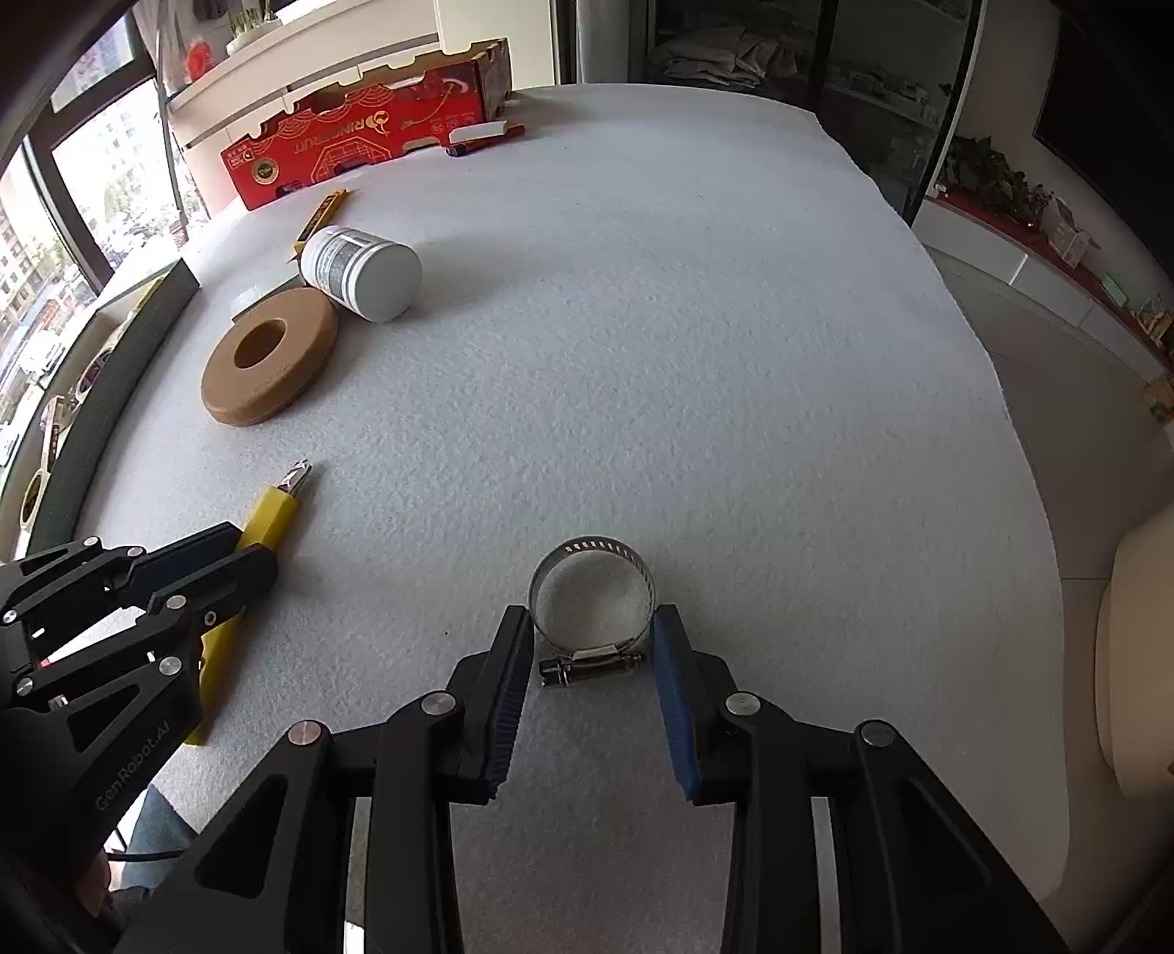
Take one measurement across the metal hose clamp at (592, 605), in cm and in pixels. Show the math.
Real size ≈ 4.1 cm
Endpoints: (581, 537), (604, 675)
Size in pixels = sqrt((604 - 581)^2 + (675 - 537)^2) = 140 px
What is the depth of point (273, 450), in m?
0.16
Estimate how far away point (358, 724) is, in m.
0.11
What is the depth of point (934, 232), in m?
1.01
